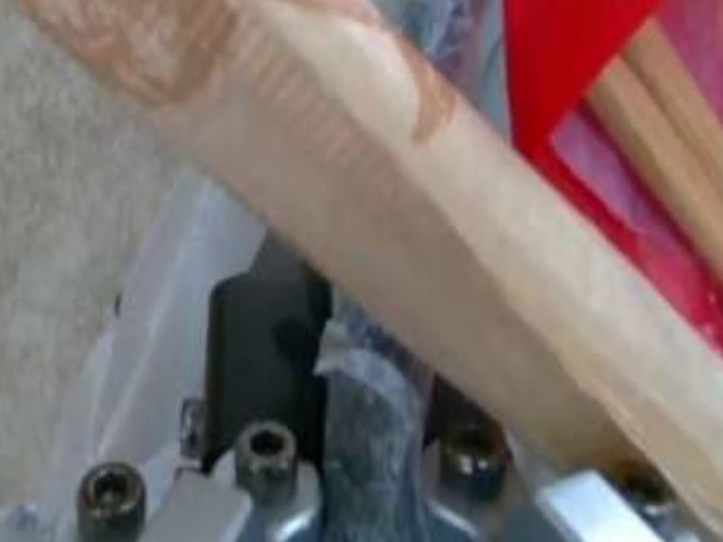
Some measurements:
The stick at pixel 250,89 — depth?
(1) 4.5 centimeters
(2) 8.9 centimeters
(3) 2.3 centimeters
Answer: 2
I'm trying to figure out if the point at 112,221 or the point at 48,383 is closer to the camera. Which?
(1) the point at 112,221
(2) the point at 48,383
Answer: 2
Is the point at 78,201 located more distant from the camera compared to the point at 129,13?
(1) Yes
(2) No
Answer: 1
Based on this photo, what's the distance between the point at 129,13 and the stick at pixel 250,89? I need it in centimeters.
Answer: 1.5 centimeters
Looking at this photo, what's the depth of the point at 62,112?
(1) 29.6 centimeters
(2) 58.6 centimeters
Answer: 2
How far back from the lens is the point at 440,471?
(1) 34.2 centimeters
(2) 6.0 centimeters
(3) 10.7 centimeters
(4) 19.1 centimeters
Answer: 3
Report the depth value at the point at 536,520.
(1) 9.5 centimeters
(2) 6.3 centimeters
Answer: 1
